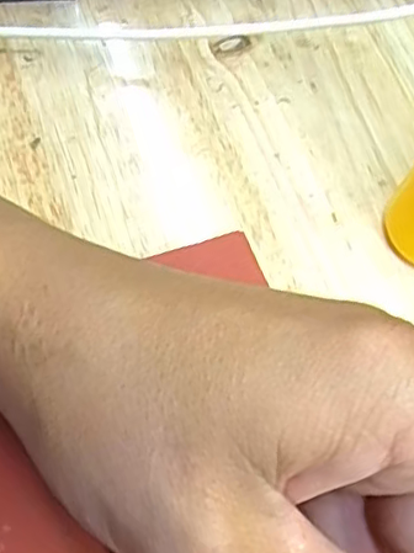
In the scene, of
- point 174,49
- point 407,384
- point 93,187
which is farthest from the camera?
point 174,49

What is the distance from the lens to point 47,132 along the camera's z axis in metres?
0.249

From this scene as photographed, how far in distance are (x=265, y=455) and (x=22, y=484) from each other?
0.086m

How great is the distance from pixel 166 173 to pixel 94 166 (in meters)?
0.026

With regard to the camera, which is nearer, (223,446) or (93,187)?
(223,446)

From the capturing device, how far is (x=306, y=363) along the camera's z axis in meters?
0.129

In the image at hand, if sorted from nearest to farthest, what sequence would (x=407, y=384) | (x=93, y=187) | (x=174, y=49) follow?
1. (x=407, y=384)
2. (x=93, y=187)
3. (x=174, y=49)

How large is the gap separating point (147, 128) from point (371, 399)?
158mm

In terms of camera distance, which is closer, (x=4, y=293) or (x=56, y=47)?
(x=4, y=293)

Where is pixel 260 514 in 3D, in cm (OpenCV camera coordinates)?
(1.0, 4.4, 13.2)

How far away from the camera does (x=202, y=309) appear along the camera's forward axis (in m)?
0.140

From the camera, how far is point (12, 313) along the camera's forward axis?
0.465 feet

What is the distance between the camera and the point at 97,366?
0.442 ft

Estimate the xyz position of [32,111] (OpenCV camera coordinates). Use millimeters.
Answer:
(-65, -61, 253)

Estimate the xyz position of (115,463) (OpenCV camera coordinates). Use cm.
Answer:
(-1.7, 3.5, 13.1)

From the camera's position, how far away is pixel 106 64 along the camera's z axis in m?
0.270

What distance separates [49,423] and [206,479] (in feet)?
0.108

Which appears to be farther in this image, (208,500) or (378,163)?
(378,163)

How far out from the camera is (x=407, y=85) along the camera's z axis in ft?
0.929

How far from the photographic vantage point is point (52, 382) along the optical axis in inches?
5.36

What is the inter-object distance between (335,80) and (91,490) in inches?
7.87

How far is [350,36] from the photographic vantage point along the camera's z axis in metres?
0.290
